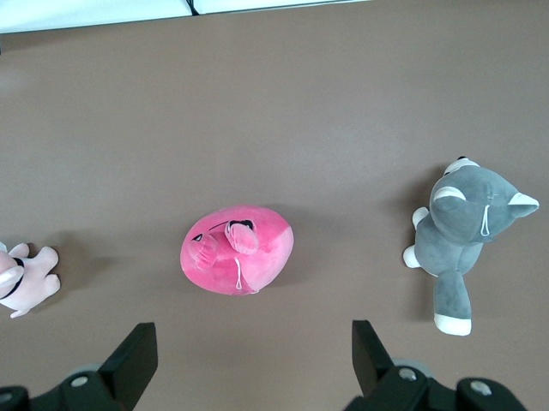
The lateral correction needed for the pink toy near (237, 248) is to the left.
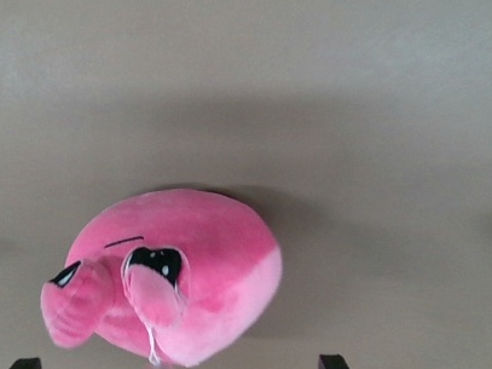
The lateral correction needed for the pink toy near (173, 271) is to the left.
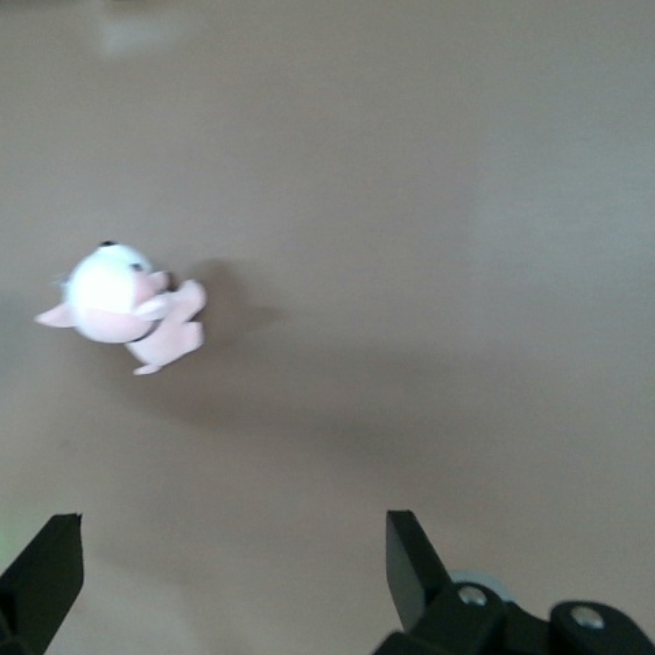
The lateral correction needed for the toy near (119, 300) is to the left.
